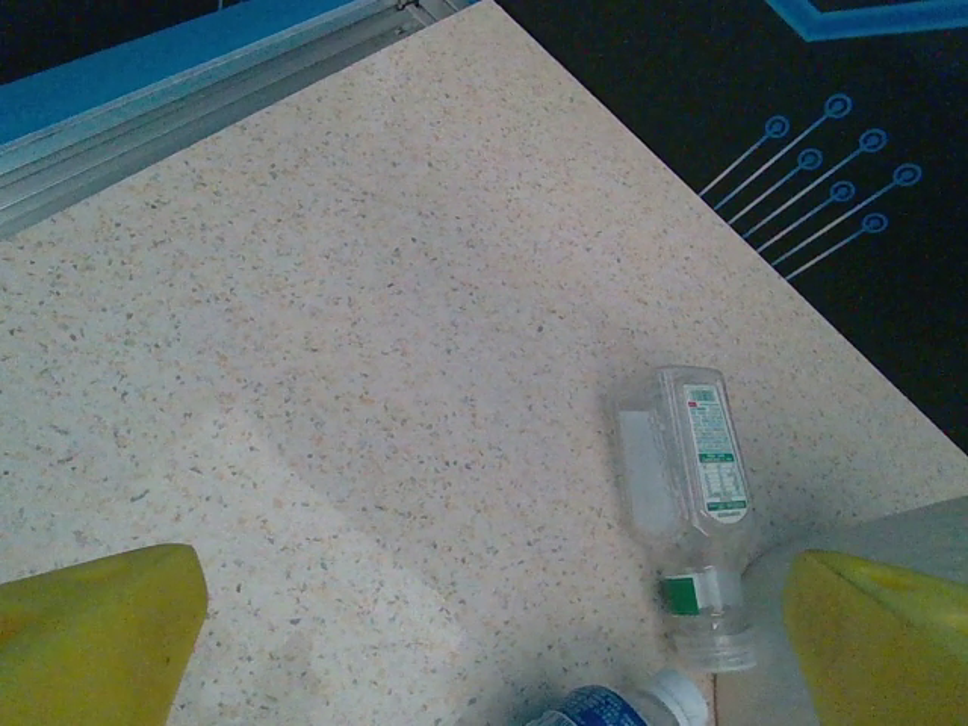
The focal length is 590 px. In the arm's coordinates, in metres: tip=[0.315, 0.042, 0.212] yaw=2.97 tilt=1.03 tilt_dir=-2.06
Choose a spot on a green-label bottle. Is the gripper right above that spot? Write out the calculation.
Green-label bottle: pixel (690, 502)
Going straight down, the gripper lands at: (281, 632)
Gap right in the image ≈ 0.188 m
Gap up in the image ≈ 0.066 m
Image right, in the arm's axes = (cos(yaw), sin(yaw)) = (cos(2.97), sin(2.97)) = (-0.985, 0.171)
Image up, in the arm's axes = (-sin(yaw), cos(yaw)) = (-0.171, -0.985)
Move = gap right × image right + gap up × image up = 0.188 × (-0.985, 0.171) + 0.066 × (-0.171, -0.985) = (-0.196, -0.033) m
Goal = tip + move = (0.315, 0.042) + (-0.196, -0.033) = (0.119, 0.009) m
Distance to move = √((-0.196)² + (-0.033)²) = 0.199 m
Lined up (within 0.02 m)? 0.199 ≥ 0.02, so no
